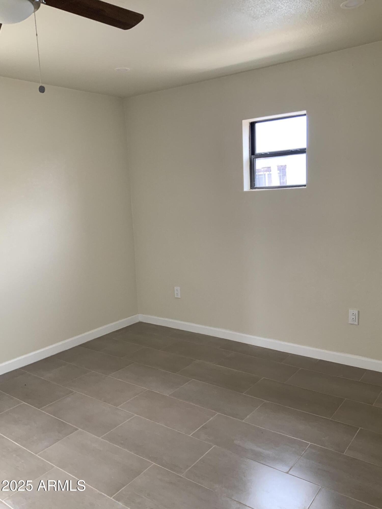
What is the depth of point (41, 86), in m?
1.540
